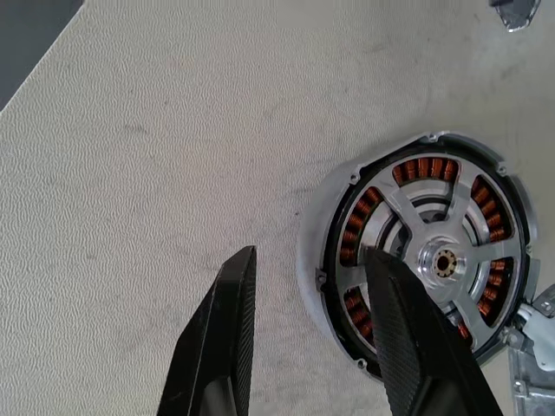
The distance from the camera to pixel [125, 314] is 12 cm.
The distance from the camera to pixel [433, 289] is 13 cm.
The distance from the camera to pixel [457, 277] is 13 cm.
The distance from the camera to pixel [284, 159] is 13 cm.
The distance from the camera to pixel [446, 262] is 13 cm.
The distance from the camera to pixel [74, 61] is 12 cm.
